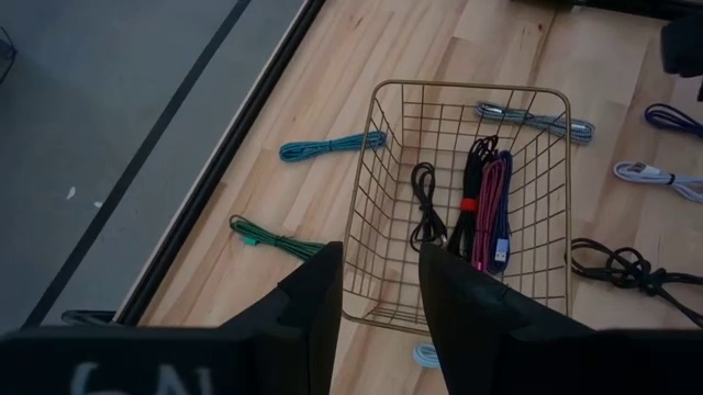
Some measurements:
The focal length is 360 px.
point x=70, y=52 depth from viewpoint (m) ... 1.98
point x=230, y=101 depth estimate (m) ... 1.68
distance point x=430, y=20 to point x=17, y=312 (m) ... 1.97
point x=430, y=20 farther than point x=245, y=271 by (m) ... 0.10
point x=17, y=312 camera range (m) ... 1.50
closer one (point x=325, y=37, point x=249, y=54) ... point x=325, y=37
